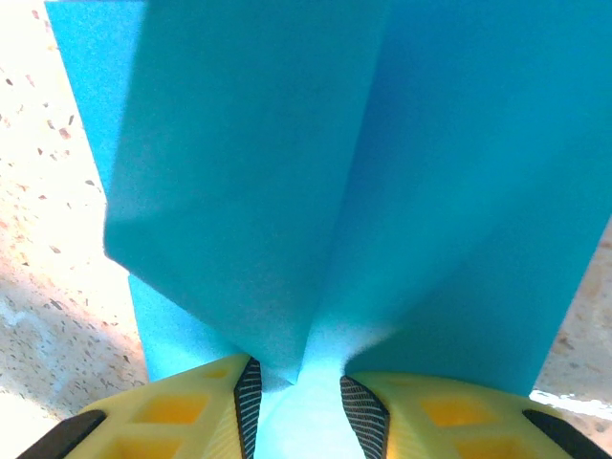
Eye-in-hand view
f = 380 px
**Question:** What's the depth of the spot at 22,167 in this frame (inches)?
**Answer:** Approximately 3.3 inches.

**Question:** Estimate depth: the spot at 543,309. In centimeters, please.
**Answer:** Roughly 6.3 centimeters from the viewpoint.

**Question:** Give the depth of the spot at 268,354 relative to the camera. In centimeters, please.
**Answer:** Maybe 8.9 centimeters.

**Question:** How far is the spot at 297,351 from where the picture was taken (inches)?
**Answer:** Close to 3.4 inches.

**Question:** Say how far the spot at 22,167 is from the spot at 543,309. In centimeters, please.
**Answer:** About 11.1 centimeters.

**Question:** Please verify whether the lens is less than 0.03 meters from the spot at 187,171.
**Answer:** Nope.

